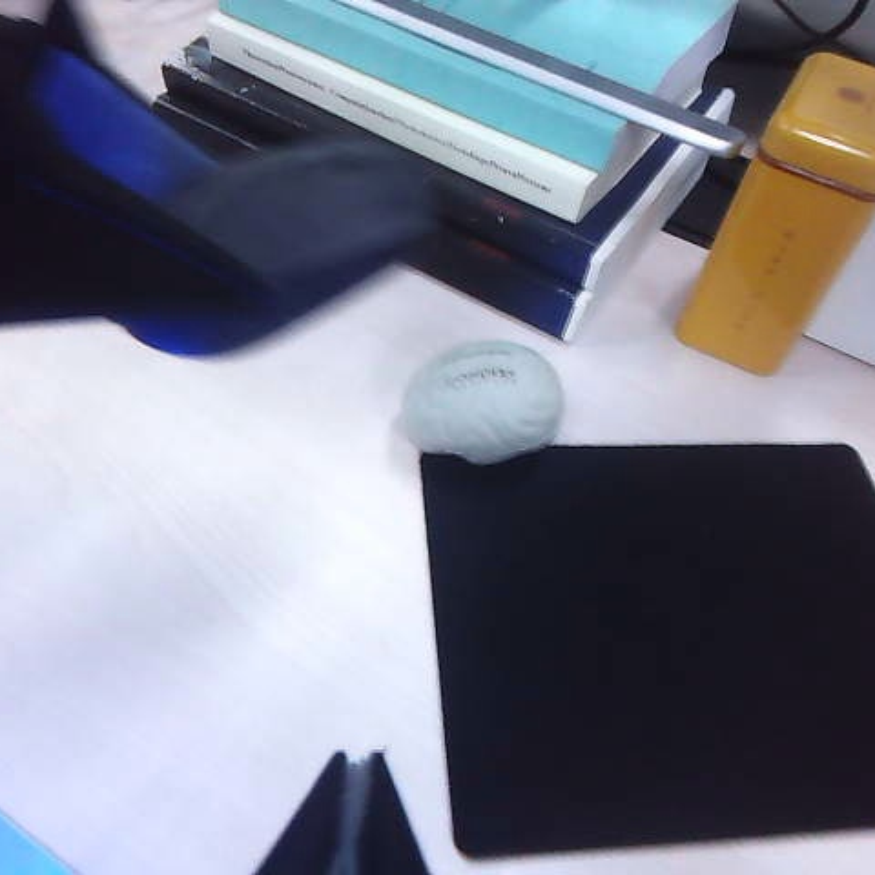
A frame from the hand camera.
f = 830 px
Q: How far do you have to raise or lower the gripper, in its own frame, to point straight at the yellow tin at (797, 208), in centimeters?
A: It's 2.9 cm down in the gripper's frame.
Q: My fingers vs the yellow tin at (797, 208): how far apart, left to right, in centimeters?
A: Roughly 16.8 cm right.
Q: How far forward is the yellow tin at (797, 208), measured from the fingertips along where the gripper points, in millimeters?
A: The yellow tin at (797, 208): 319 mm.
